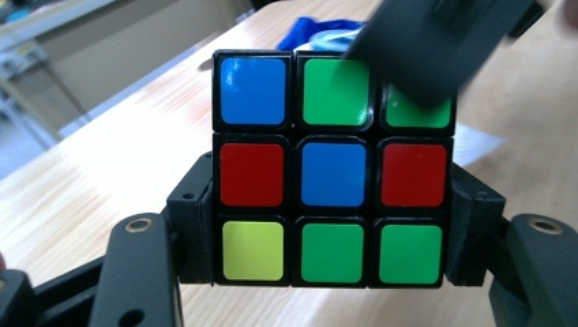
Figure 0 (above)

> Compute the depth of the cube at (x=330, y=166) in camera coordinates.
0.079 meters
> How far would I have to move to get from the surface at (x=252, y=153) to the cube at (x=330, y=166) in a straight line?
0.021 meters
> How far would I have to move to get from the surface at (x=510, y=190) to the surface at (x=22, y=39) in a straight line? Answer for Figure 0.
1.586 meters
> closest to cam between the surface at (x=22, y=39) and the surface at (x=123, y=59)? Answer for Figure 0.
The surface at (x=22, y=39)
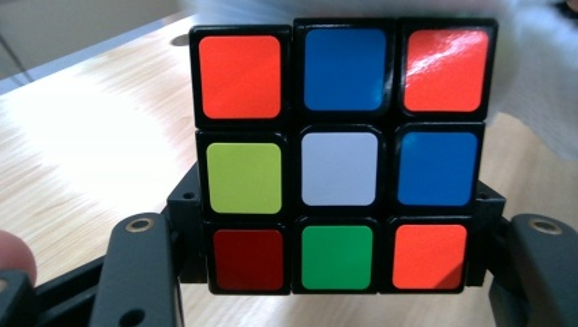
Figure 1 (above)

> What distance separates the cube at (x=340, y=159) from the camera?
0.067 meters
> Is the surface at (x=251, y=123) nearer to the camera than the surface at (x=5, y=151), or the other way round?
The surface at (x=251, y=123)
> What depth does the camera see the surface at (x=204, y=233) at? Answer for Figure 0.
0.075 meters
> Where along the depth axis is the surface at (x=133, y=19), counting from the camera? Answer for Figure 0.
1.431 meters
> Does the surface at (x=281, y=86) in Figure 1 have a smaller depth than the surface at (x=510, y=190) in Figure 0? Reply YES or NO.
YES
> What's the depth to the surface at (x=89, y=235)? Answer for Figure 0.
0.250 meters
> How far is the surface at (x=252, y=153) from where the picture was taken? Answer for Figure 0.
0.079 meters
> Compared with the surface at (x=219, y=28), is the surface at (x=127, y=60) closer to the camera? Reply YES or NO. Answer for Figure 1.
NO
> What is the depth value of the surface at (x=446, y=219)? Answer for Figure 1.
0.069 meters
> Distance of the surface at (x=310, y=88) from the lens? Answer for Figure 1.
0.063 meters
